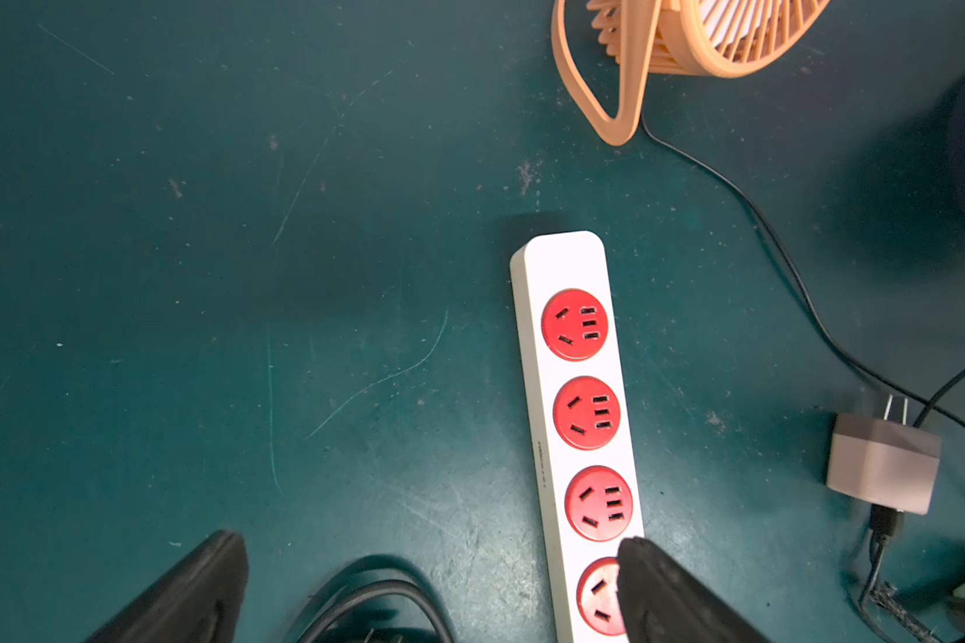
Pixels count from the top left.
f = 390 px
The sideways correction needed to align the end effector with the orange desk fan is 4.3 inches to the right.
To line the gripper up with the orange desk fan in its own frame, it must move 4.9 inches up.
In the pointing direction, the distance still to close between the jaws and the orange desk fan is 6.4 inches.
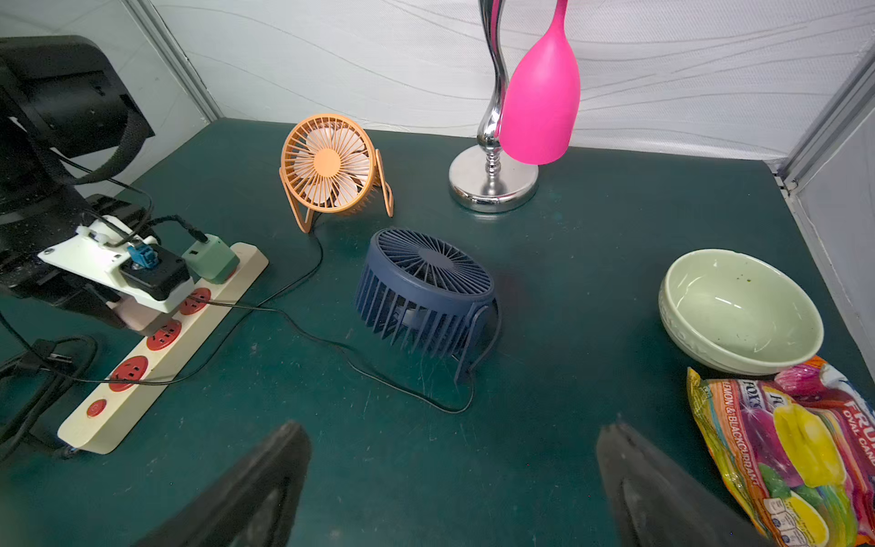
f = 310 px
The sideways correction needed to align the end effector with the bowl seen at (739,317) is 11.7 inches to the right.
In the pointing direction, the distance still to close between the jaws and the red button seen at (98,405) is 6.2 inches.
